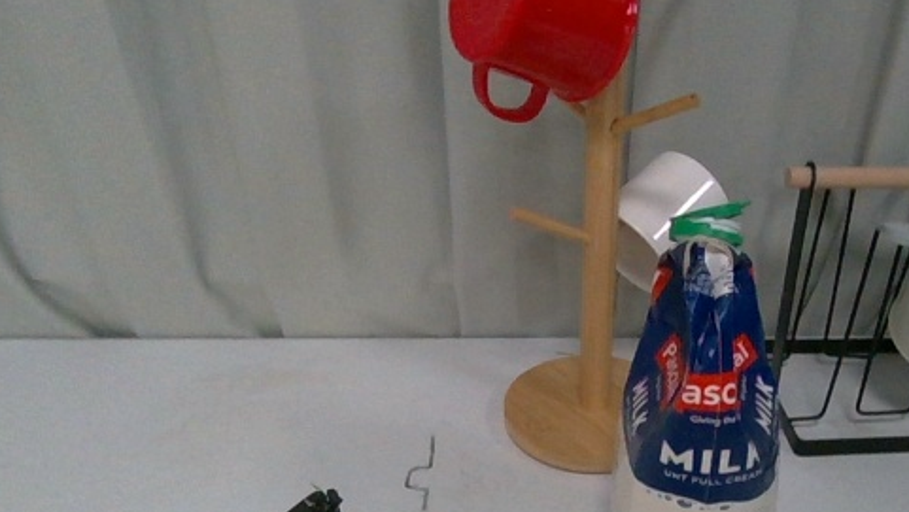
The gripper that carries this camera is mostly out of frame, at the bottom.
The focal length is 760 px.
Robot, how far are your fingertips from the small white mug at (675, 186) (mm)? 391
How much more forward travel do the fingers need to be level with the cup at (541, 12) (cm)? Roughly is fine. 29
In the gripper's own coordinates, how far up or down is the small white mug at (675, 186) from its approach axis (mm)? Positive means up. -83
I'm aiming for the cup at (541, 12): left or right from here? left
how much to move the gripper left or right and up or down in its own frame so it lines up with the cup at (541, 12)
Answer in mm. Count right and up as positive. -21, 28
